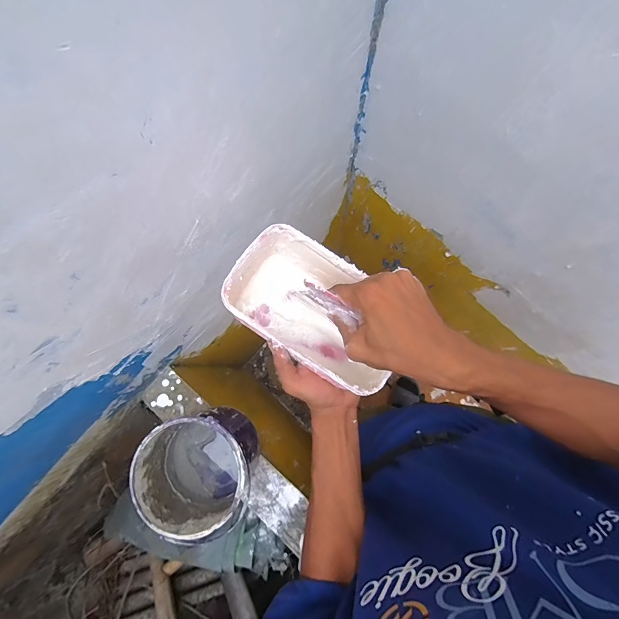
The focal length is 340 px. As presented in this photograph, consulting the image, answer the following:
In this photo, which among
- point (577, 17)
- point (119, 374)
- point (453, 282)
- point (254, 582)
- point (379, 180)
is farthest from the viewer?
point (254, 582)

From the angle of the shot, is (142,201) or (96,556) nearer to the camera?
(142,201)

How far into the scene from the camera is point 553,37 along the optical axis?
35.2 centimetres

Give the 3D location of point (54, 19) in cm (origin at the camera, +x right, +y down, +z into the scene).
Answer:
(-15.4, -17.5, 20.5)

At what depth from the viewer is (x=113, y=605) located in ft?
3.747

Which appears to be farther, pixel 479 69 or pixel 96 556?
pixel 96 556

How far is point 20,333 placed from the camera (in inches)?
14.03

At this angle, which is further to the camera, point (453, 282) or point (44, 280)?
point (453, 282)

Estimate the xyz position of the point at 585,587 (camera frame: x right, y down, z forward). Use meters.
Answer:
(0.158, 0.159, 0.195)

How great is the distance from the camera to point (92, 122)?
0.263 metres

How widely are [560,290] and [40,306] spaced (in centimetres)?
81.8

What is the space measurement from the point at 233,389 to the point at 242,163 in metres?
0.771

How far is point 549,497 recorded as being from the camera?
0.916 ft

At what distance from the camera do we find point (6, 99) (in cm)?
21.3

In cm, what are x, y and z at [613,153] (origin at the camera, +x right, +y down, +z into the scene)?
(35.8, -18.4, 40.0)

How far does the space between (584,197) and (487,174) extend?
14.3cm

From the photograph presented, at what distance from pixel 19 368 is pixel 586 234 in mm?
779

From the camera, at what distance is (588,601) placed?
0.613 feet

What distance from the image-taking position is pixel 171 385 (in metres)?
0.775

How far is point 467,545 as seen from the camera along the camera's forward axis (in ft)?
0.891

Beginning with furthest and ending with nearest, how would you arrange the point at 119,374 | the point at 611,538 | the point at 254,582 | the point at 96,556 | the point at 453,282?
the point at 96,556 → the point at 254,582 → the point at 453,282 → the point at 119,374 → the point at 611,538

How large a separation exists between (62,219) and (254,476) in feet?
2.038

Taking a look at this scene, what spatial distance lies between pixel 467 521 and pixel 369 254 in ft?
3.246
